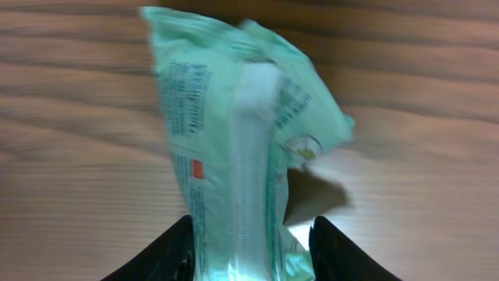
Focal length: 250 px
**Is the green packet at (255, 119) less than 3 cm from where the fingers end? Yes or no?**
No

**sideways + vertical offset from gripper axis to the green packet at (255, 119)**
0.2 cm to the right, 4.1 cm up

